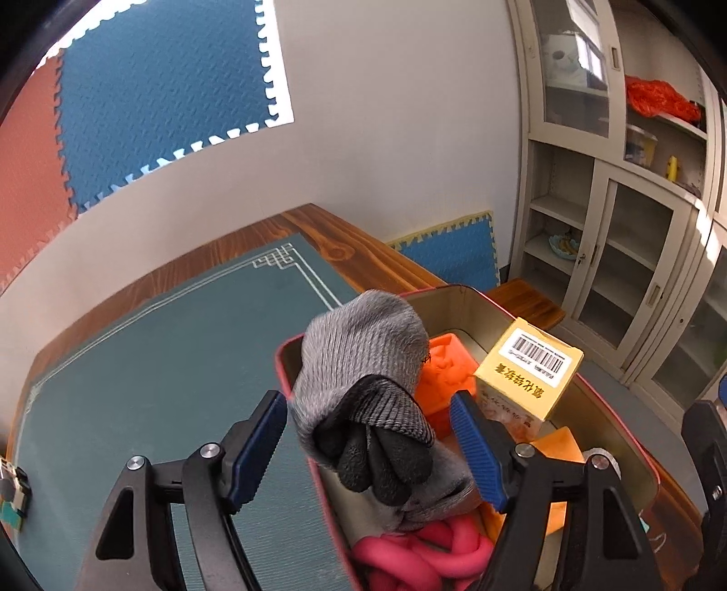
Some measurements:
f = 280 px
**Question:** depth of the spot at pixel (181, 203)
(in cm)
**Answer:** About 50.0cm

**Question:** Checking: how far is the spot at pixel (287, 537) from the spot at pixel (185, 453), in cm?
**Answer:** About 12.5cm

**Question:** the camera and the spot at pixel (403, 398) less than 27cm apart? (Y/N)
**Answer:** Y

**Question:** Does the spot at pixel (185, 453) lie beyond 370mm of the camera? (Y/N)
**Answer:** N

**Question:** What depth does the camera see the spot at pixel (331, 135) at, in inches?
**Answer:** About 23.3in

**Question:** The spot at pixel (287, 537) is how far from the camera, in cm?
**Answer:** About 14.5cm

